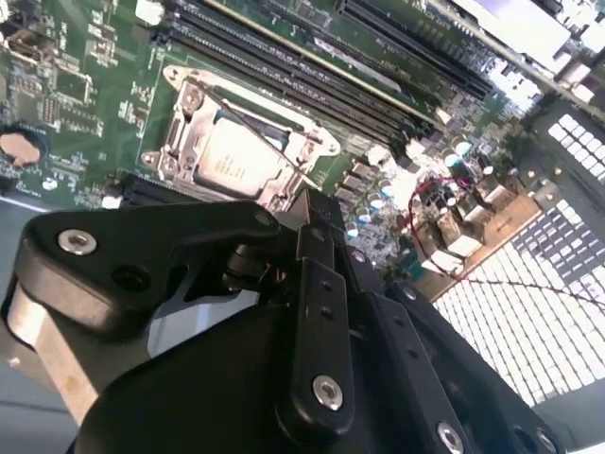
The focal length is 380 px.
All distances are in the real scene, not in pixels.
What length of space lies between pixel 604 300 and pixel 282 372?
178mm

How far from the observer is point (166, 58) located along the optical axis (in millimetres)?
184

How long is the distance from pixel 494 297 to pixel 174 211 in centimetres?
20.3

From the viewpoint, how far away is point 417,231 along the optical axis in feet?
0.88

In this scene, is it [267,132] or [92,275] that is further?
[267,132]

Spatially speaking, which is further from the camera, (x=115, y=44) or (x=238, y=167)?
(x=238, y=167)

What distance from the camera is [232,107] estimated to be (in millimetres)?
197

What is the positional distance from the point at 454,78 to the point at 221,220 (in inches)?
5.83

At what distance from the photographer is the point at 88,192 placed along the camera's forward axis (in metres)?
0.24

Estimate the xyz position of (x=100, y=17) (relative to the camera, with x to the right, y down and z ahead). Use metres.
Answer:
(-0.093, -0.096, 0.170)

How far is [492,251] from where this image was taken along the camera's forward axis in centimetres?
23.4

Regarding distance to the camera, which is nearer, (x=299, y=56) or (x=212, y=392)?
(x=212, y=392)

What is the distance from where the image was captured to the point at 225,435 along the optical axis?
0.06 meters

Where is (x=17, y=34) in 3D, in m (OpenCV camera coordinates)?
(-0.128, -0.086, 0.167)

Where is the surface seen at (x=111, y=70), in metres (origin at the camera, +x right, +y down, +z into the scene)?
(-0.096, -0.079, 0.187)

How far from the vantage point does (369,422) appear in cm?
6.8

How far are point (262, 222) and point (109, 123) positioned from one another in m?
0.15

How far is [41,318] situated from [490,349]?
8.77 inches

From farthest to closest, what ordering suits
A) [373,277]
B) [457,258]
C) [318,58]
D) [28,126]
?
[457,258]
[28,126]
[318,58]
[373,277]

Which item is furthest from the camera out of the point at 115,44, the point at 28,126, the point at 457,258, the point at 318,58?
the point at 457,258

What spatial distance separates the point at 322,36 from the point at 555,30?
0.09 metres

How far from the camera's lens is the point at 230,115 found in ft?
0.65

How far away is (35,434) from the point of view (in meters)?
0.17
